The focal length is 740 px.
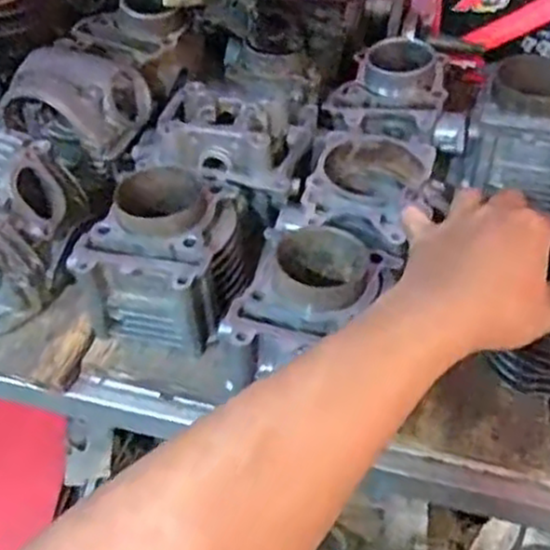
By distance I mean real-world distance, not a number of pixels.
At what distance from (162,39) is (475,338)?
0.474 metres

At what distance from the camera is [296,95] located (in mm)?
673

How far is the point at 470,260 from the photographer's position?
1.320 ft

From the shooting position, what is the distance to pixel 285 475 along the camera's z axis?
32.3 centimetres

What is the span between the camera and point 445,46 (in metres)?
0.745

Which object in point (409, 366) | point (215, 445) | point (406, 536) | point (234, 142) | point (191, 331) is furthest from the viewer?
point (406, 536)

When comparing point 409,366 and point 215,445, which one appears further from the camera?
point 409,366

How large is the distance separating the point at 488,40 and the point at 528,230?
39.2 cm

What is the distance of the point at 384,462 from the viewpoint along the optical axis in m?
0.508

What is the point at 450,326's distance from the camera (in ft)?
1.221

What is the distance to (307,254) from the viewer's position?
508 millimetres

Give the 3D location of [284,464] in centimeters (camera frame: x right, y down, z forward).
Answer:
(0.4, 8.2, 32.4)

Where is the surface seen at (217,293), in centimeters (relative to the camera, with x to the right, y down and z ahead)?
(-4.2, 1.3, 53.9)

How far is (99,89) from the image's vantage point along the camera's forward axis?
2.027 feet

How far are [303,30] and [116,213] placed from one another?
0.252m

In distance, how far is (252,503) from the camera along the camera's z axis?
0.312 meters

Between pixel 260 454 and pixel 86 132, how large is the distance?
38.2 centimetres

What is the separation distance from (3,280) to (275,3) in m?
0.325

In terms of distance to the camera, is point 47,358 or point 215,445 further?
point 47,358

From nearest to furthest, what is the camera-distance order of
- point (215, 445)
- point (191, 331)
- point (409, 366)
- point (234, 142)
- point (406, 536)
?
point (215, 445) → point (409, 366) → point (191, 331) → point (234, 142) → point (406, 536)

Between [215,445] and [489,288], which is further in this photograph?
[489,288]

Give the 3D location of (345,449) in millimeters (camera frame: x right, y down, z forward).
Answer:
(32, 79, 344)

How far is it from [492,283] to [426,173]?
0.214 meters
